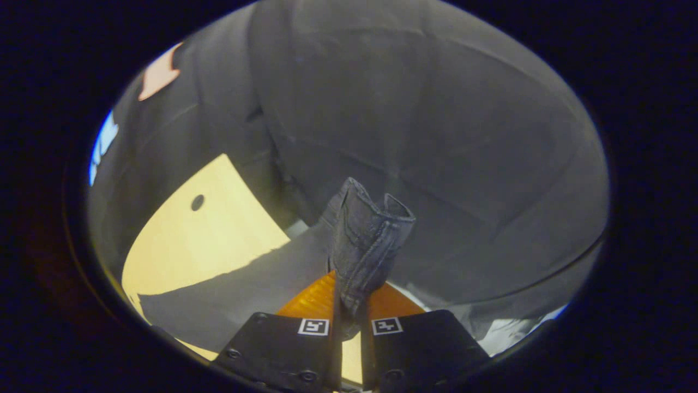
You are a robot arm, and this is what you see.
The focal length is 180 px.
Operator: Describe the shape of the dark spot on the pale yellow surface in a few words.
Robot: a small oval
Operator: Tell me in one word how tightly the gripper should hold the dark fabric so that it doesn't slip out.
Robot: Firmly
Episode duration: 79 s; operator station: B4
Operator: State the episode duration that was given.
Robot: The episode duration is 79 s.
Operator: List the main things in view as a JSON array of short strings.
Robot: ["dark fabric held in the gripper", "gripper with orange fingers", "black-and-white square markers", "pale yellow surface", "large dark cloth backdrop"]
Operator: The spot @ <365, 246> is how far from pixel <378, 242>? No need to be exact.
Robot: Approx. 0.01 m
